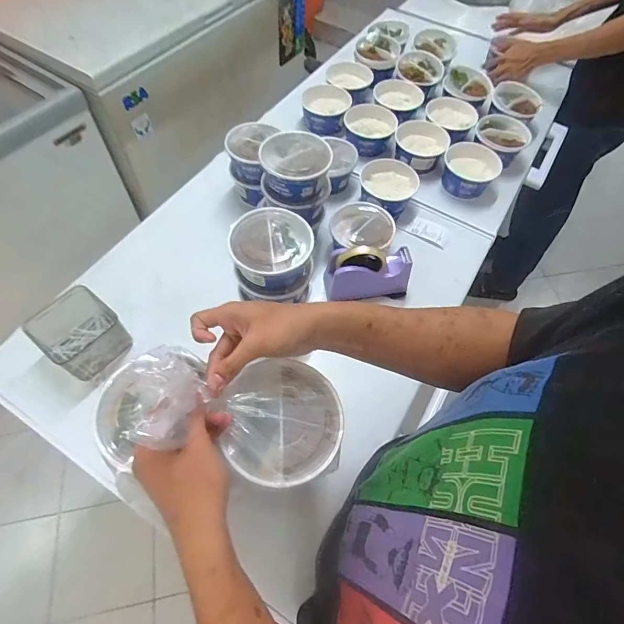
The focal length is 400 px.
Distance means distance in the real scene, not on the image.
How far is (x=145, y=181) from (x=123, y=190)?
0.08 meters

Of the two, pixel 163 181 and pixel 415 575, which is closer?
pixel 415 575

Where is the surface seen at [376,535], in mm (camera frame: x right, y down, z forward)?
(51, 178, 318)

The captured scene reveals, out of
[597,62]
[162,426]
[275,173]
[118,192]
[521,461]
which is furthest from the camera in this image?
[118,192]

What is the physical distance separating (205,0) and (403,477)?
1769mm

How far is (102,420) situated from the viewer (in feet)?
1.33

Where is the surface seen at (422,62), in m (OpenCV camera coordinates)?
(0.313, -0.706, 1.135)

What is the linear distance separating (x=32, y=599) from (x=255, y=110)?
1.93m

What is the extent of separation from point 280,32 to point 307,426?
1906 mm

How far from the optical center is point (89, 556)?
127.1 cm

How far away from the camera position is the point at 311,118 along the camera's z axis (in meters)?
1.02

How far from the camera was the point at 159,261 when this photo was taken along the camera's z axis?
2.737ft

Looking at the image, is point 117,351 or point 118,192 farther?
point 118,192

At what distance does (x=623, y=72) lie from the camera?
1.02 metres

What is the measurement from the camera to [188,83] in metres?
1.41

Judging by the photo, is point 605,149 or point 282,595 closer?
point 282,595

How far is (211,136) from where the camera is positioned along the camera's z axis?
159.7cm

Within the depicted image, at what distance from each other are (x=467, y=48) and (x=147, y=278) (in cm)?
124.4

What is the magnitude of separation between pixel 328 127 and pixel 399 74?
29.6 cm

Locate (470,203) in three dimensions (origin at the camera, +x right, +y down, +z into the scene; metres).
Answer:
(0.372, -0.253, 0.938)

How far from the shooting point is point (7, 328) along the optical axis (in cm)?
121.0

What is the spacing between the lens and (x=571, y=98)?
1.10m

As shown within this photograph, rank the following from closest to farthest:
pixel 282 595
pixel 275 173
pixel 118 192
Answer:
1. pixel 282 595
2. pixel 275 173
3. pixel 118 192
